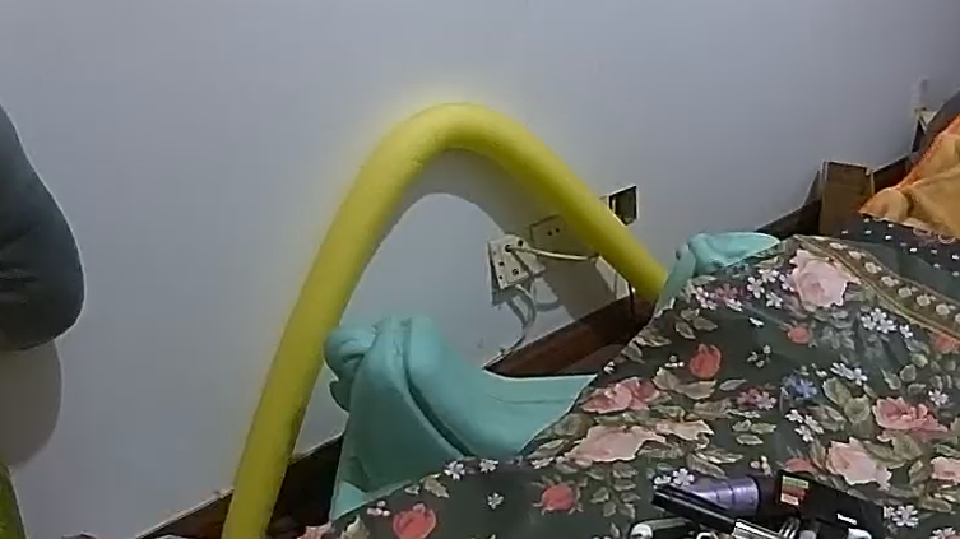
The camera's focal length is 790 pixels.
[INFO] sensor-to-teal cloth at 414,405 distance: 905 millimeters.
